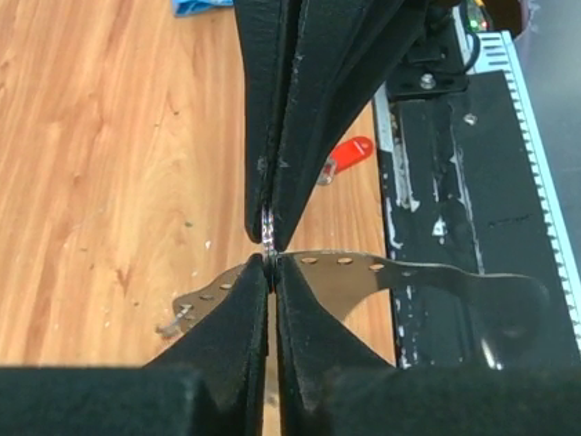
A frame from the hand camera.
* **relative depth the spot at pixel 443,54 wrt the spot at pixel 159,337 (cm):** 9.3
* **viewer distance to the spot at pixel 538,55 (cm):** 52.9
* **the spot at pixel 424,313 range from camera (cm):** 42.8
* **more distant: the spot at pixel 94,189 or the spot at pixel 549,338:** spot at pixel 94,189
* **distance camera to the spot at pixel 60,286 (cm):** 46.7
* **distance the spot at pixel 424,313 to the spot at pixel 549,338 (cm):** 8.3
